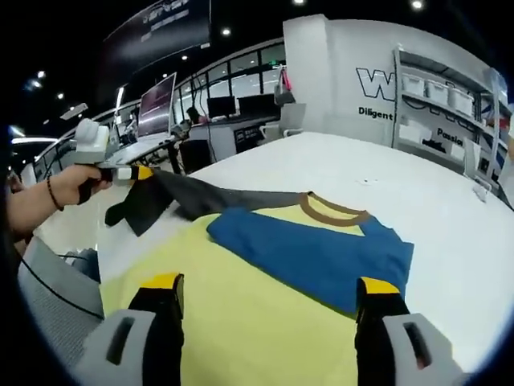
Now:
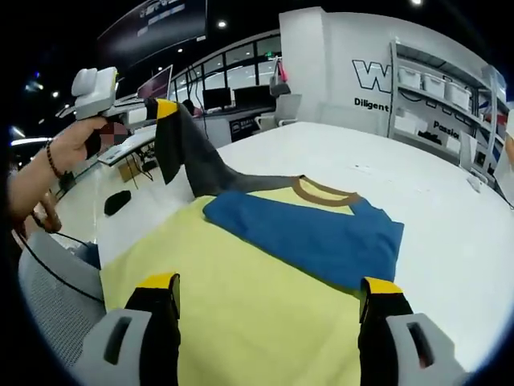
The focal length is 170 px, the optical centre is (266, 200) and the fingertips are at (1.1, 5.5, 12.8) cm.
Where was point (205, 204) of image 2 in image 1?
[208, 222]
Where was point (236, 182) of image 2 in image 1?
[240, 200]
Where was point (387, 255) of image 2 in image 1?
[397, 276]
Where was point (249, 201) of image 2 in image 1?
[255, 220]
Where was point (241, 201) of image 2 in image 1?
[246, 220]
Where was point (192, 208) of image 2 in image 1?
[195, 226]
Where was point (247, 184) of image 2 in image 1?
[253, 201]
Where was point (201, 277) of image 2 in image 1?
[204, 297]
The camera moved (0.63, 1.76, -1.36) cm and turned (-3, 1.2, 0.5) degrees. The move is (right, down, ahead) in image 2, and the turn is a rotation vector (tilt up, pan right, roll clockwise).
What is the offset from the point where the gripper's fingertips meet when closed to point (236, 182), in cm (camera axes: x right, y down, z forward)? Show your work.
Same point in image 1: (240, 200)
Lens distortion: small
Corrected for the turn = (240, 200) rotated by (3, -1.2, -0.5) degrees = (236, 191)
Parallax in y = 191 - 182 = 9 px, too small to triangulate
Estimated depth ≈ 35.6 cm
Right of the camera ≈ -6.5 cm
Down from the camera ≈ -3.8 cm
Offset = (right, down, depth) - fingertips = (-6.5, -3.8, 35.6) - (1.1, 5.5, 12.8) = (-7.6, -9.3, 22.8) cm
If I closed now, would that point be between the fingertips? no
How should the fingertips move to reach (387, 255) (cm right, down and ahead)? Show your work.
Same point in image 1: (397, 276)
Lens distortion: too large to triangulate
Estimated depth ≈ 17.2 cm
Right of the camera ≈ 15.7 cm
Down from the camera ≈ 7.1 cm
Offset = (right, down, depth) - fingertips = (15.7, 7.1, 17.2) - (1.1, 5.5, 12.8) = (14.6, 1.6, 4.4) cm
If I closed now, would that point be between the fingertips? no
